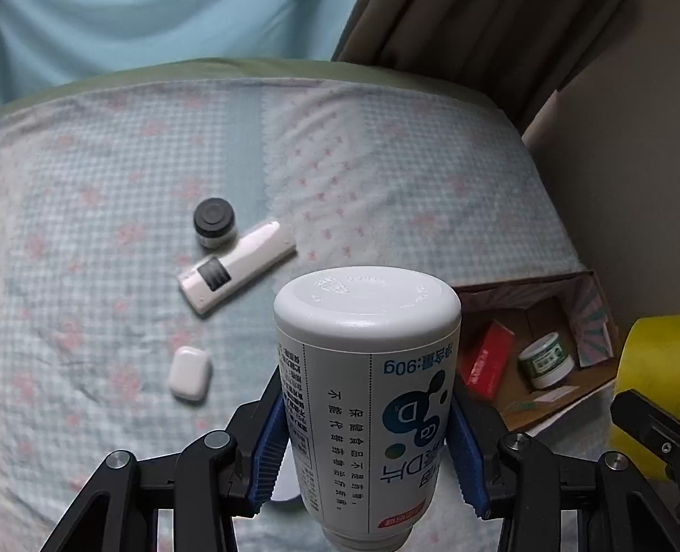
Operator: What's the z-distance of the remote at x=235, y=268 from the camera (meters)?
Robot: 0.415
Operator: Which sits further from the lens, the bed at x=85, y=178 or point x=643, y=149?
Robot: point x=643, y=149
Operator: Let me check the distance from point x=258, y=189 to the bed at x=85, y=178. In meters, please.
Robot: 0.291
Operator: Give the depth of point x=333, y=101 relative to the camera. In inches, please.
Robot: 23.3
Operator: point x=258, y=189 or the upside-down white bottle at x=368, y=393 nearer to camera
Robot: upside-down white bottle at x=368, y=393
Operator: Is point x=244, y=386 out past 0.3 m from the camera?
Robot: Yes
